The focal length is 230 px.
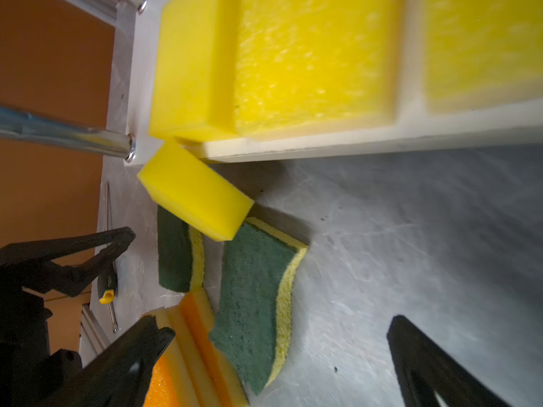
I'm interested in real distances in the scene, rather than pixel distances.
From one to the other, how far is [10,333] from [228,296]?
0.136 metres

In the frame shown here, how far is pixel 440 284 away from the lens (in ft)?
0.404

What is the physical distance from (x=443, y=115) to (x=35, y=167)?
0.733m

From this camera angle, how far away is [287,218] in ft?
0.630

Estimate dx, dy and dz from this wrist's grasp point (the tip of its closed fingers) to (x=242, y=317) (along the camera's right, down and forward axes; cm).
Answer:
(-2.4, 3.8, 9.2)

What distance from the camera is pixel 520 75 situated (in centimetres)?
4.9

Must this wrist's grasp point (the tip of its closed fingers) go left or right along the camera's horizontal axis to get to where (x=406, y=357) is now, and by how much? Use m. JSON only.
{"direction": "right", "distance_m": 0.048}

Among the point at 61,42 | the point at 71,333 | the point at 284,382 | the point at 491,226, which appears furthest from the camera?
the point at 71,333

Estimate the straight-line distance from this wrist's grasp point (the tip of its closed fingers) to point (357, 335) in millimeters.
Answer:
85

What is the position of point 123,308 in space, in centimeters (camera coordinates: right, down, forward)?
(-26.9, 17.9, 42.8)

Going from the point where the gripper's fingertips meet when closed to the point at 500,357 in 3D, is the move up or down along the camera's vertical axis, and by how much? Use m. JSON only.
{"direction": "down", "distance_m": 0.020}

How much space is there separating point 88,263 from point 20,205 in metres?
0.493

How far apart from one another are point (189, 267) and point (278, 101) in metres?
0.212

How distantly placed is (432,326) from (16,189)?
750 millimetres

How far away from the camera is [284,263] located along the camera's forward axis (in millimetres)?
163

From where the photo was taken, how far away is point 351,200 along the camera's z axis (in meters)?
0.157

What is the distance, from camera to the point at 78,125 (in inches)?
8.68

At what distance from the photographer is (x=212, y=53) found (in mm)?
116

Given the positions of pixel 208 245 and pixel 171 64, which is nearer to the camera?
pixel 171 64

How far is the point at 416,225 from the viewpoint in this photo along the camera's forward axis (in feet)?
0.430

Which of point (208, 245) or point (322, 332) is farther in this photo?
point (208, 245)

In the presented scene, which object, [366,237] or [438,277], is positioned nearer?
[438,277]

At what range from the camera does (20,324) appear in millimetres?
157

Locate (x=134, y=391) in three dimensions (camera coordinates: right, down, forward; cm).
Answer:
(-4.8, 6.2, 8.3)

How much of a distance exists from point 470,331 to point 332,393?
97 millimetres

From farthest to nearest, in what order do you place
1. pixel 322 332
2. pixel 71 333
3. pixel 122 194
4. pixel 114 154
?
pixel 71 333, pixel 122 194, pixel 114 154, pixel 322 332

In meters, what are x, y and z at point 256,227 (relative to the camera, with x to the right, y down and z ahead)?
(-0.012, 0.018, 0.188)
